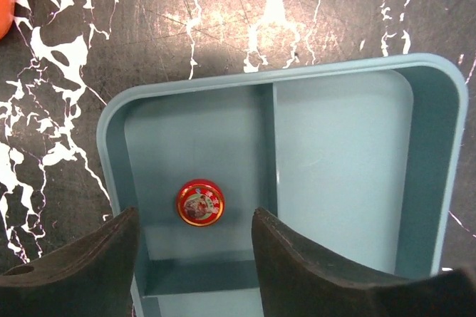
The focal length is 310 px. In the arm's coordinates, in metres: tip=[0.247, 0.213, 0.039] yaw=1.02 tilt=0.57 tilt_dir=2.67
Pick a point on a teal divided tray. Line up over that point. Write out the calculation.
Teal divided tray: pixel (323, 142)
Spot straight below the gripper: (196, 201)
Offset right in the image ≈ 0.066 m
Offset up in the image ≈ 0.030 m
Image right, in the arm's axes = (cos(yaw), sin(yaw)) = (cos(1.02), sin(1.02)) = (0.523, 0.852)
Image up, in the arm's axes = (-sin(yaw), cos(yaw)) = (-0.852, 0.523)
Move = offset right * image right + offset up * image up = 0.066 * (0.523, 0.852) + 0.030 * (-0.852, 0.523) = (0.009, 0.072) m
Goal = tip + move = (0.247, 0.213) + (0.009, 0.072) = (0.256, 0.285) m
Distance to move = sqrt(0.009^2 + 0.072^2) = 0.073 m
Lined up already (within 0.02 m)? 0.073 >= 0.02, so no
